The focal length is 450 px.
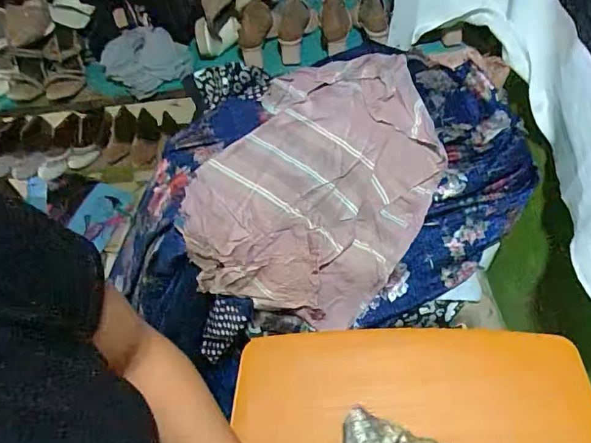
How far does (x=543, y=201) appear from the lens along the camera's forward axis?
3.470ft

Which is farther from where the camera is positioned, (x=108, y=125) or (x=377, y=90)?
(x=108, y=125)

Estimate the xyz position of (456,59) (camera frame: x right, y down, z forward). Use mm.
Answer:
(347, -348, 952)

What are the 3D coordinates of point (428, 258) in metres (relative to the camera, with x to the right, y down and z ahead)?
(0.242, 0.067, 0.800)

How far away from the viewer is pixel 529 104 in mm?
981

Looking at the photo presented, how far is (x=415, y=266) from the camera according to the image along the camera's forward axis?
0.80m

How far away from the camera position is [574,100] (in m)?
0.84

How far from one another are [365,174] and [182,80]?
615 millimetres

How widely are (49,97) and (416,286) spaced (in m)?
1.03

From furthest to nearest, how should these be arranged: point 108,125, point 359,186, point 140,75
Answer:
point 108,125 → point 140,75 → point 359,186

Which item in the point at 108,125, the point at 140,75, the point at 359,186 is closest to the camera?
the point at 359,186

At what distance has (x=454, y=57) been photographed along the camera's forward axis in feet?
3.09

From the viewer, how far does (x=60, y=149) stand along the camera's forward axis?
1.59 m

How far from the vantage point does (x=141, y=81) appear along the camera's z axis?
1.17 meters

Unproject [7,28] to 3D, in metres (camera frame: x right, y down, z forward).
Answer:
(-0.758, -0.511, 1.277)

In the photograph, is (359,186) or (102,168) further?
(102,168)

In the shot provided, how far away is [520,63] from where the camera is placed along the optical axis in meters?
1.00

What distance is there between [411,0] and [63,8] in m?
0.89

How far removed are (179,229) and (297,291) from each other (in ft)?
0.80

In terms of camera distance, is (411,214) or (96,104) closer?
(411,214)

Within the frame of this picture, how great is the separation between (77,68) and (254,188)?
2.306 feet

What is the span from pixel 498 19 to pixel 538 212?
466 millimetres

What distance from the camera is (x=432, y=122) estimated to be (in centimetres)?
79.7
